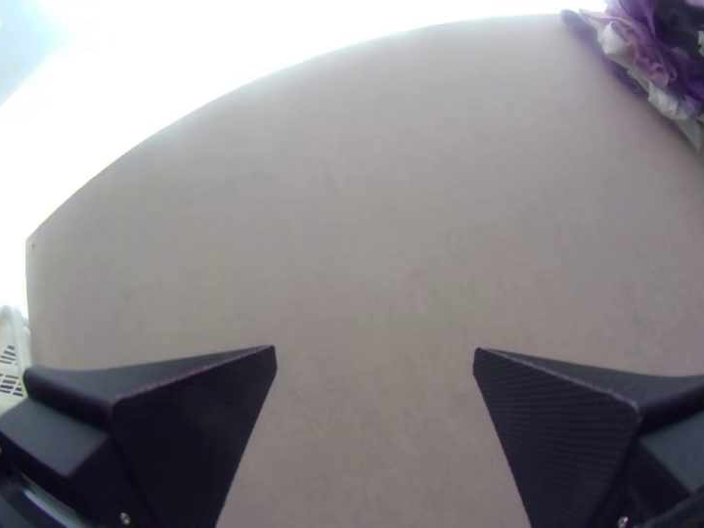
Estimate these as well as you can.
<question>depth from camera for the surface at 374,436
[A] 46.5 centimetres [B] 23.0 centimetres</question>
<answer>[B] 23.0 centimetres</answer>
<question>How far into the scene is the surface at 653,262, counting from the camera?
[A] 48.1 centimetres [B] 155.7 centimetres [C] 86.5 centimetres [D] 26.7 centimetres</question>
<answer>[D] 26.7 centimetres</answer>
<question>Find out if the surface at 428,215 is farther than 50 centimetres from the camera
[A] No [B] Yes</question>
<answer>[A] No</answer>
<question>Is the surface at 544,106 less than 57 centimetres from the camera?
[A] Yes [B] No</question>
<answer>[A] Yes</answer>
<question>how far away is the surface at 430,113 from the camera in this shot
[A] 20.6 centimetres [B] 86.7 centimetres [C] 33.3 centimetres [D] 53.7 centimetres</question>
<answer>[C] 33.3 centimetres</answer>
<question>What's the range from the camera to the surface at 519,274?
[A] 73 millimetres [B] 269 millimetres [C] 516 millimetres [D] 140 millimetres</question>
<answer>[B] 269 millimetres</answer>
